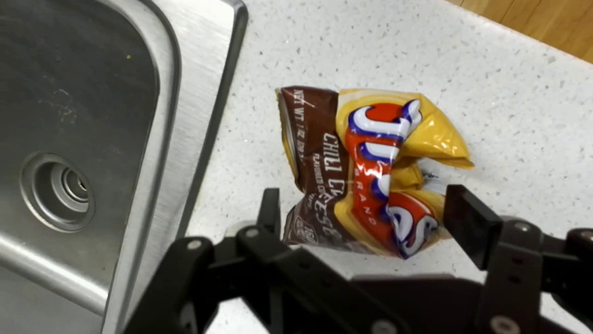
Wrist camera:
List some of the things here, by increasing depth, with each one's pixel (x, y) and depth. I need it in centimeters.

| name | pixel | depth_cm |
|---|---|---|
| chili cheese chip bag | [352, 155] | 16.1 |
| stainless steel sink | [110, 111] | 39.6 |

